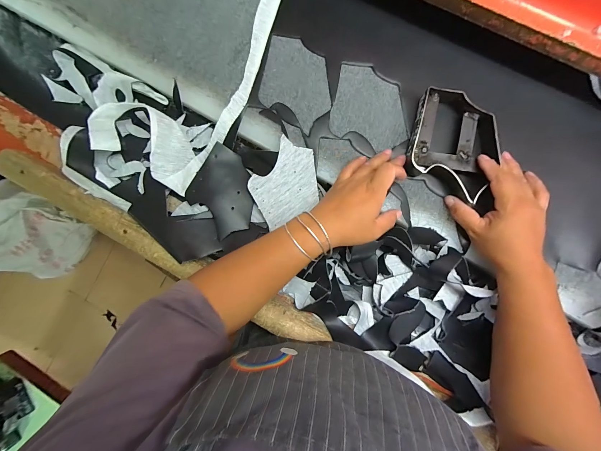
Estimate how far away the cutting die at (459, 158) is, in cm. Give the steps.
Endpoints: (464, 92), (465, 201)
True size: about 14.8 cm
Size in the image = sqrt((465 - 464)^2 + (201 - 92)^2) = 109 px
Focal length: about 260 px
Depth = focal length * true size / size in the image = 260 * 14.8 / 109 = 35.3 cm
